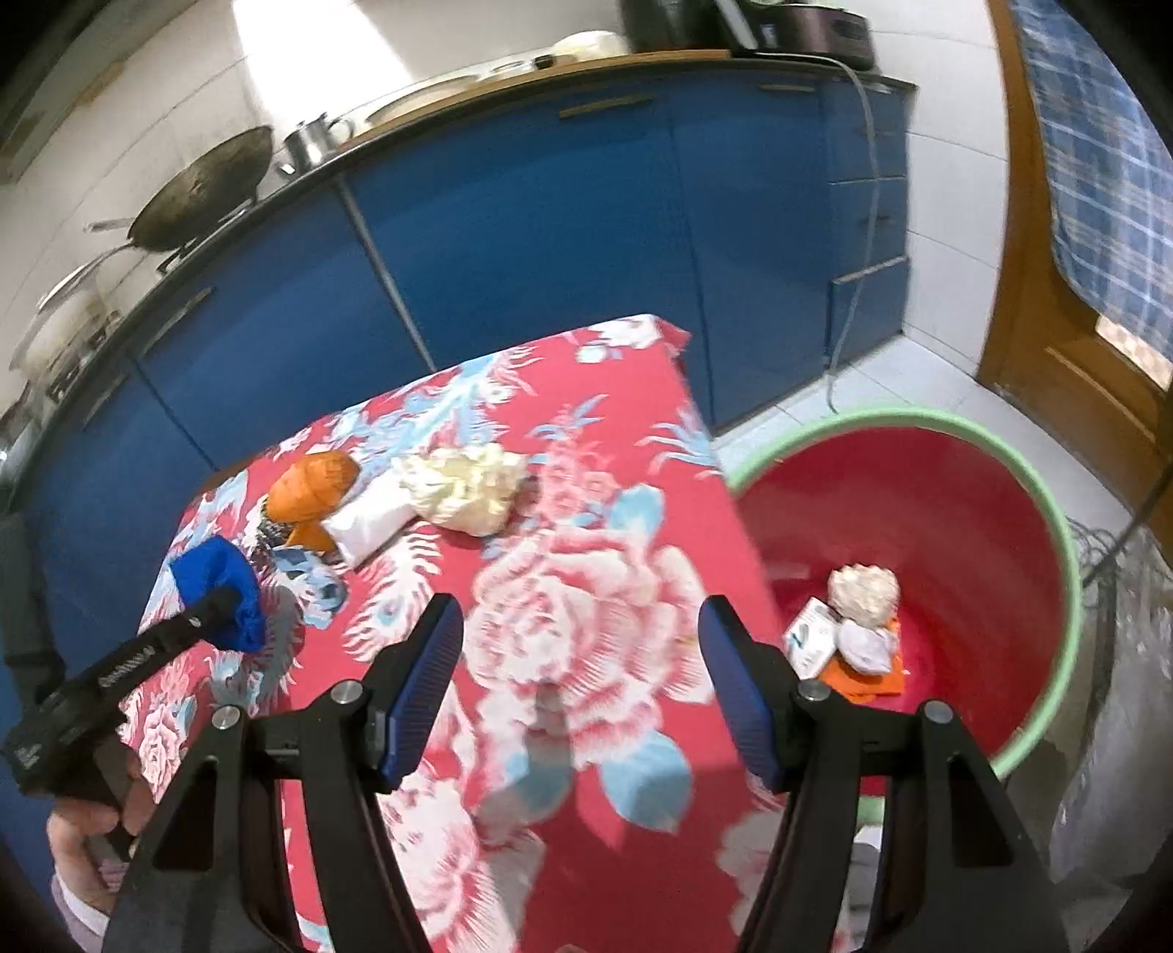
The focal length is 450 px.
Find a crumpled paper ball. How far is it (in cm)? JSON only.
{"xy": [470, 488], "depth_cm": 21.4}
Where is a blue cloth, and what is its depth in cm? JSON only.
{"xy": [221, 576], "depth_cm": 19.3}
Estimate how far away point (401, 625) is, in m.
0.212
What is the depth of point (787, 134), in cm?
56.8
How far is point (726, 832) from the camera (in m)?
0.116
